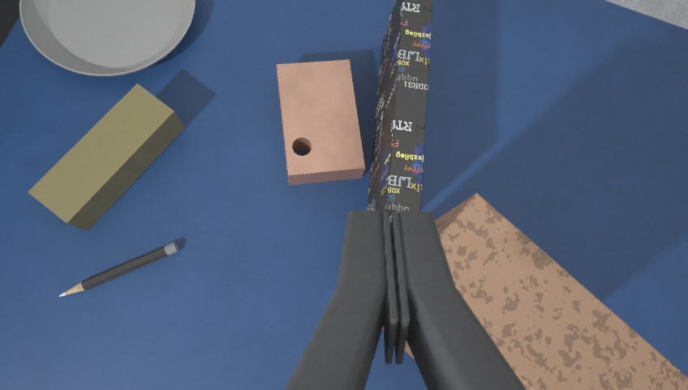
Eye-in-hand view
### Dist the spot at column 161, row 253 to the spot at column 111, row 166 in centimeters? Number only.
8

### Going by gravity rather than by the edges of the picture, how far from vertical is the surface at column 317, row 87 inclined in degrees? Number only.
90

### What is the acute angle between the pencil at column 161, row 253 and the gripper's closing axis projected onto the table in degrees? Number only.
26

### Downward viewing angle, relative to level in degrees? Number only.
75

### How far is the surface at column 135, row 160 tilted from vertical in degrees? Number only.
0

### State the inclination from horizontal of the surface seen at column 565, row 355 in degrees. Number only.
0

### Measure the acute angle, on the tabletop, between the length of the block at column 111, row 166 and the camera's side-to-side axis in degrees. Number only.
53

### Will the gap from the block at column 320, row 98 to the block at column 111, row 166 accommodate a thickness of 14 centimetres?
no

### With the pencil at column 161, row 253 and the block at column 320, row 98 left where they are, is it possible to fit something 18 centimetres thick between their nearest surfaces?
no

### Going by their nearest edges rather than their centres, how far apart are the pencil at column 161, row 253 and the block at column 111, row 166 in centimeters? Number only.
4

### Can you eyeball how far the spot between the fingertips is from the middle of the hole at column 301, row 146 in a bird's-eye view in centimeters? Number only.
12

